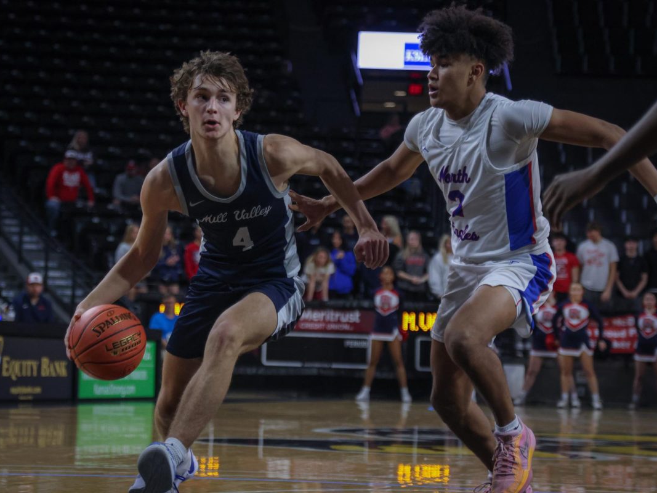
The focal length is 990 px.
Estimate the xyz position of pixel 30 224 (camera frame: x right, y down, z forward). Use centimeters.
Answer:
(-466, -34, 1548)

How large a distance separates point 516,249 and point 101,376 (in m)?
2.04

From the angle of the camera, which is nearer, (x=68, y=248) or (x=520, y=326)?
(x=520, y=326)

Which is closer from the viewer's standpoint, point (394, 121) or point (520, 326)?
point (520, 326)

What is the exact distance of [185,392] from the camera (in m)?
4.06

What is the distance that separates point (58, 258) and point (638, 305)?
9.13 meters

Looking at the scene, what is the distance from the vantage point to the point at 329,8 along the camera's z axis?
22.3 meters

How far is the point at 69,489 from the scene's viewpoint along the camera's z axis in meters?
4.68

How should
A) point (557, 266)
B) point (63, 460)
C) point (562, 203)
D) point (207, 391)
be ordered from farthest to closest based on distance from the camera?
1. point (557, 266)
2. point (63, 460)
3. point (207, 391)
4. point (562, 203)

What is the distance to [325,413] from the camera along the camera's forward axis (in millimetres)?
10750

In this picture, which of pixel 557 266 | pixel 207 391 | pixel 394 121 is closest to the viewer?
pixel 207 391

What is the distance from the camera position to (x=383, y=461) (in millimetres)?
6159

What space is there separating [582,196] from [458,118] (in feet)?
7.23

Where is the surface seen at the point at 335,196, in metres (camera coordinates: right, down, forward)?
(0.04, -0.24, 4.84)

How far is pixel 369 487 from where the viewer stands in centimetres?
491

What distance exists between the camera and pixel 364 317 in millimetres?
14248

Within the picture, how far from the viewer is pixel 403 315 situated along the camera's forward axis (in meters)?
14.2

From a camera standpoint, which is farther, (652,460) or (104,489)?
(652,460)

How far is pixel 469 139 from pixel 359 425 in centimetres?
498

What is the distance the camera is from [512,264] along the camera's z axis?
449cm

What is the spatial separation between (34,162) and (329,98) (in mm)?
8175

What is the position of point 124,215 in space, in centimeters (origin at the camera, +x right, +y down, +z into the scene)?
(-333, -50, 1615)

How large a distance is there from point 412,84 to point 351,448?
16.0 metres
